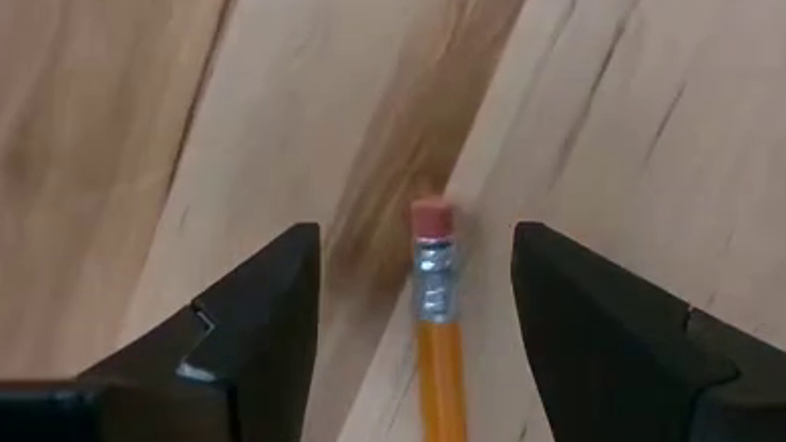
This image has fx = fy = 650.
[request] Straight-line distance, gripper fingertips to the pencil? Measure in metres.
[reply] Looks like 0.016 m.
